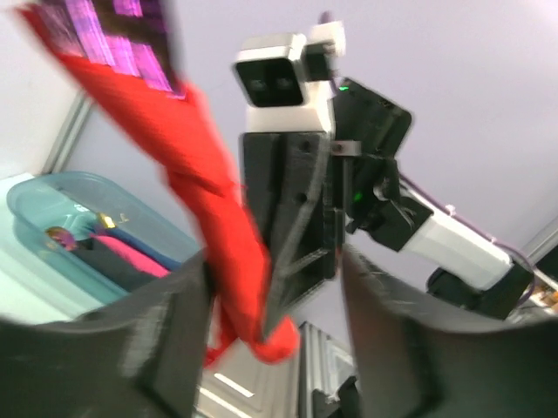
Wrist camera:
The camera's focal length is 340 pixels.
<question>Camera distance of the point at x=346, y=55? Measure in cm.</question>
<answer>around 69.9 cm</answer>
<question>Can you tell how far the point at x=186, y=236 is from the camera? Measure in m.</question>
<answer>around 0.760 m</answer>
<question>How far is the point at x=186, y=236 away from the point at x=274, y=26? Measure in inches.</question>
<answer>around 18.9 in</answer>
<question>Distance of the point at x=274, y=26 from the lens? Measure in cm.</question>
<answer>around 68.6 cm</answer>
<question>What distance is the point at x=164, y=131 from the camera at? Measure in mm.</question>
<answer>around 96 mm</answer>
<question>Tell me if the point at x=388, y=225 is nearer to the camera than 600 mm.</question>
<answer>yes</answer>
